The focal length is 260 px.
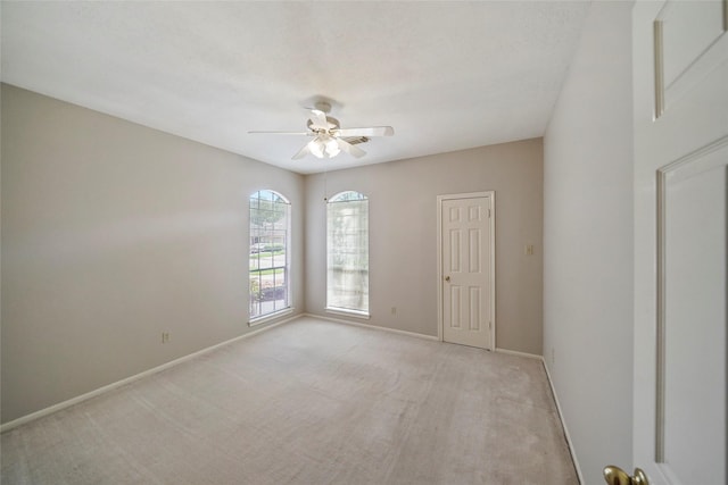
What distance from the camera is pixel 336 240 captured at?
4645 mm

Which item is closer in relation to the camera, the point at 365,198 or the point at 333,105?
the point at 333,105

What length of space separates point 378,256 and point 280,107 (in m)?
2.49

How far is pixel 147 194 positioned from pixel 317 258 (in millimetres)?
2581

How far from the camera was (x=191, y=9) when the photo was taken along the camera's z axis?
4.55 ft

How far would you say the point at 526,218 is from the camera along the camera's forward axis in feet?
10.4

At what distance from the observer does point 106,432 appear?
6.51 feet

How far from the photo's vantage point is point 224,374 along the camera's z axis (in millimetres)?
2805

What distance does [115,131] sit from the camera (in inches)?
101

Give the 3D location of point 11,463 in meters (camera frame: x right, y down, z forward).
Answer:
(-2.27, 1.43, 1.70)

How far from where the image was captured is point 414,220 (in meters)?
3.86

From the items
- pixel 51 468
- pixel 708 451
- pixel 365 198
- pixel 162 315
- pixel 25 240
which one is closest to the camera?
pixel 708 451

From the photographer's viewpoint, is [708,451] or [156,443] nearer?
[708,451]

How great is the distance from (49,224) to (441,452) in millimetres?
3554

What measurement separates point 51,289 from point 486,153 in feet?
15.1

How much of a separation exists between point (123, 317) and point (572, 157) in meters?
4.09

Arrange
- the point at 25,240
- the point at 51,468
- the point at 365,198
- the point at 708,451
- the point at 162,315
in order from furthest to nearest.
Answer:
the point at 365,198
the point at 162,315
the point at 25,240
the point at 51,468
the point at 708,451

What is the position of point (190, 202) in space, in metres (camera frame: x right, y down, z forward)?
(-2.10, -0.48, 3.18)

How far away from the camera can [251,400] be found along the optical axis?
2.36 meters

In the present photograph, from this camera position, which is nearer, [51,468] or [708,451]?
[708,451]

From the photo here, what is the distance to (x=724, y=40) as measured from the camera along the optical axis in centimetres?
37

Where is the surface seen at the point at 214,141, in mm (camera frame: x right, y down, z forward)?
(-1843, -1248, 3240)

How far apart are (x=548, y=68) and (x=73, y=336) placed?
14.4ft
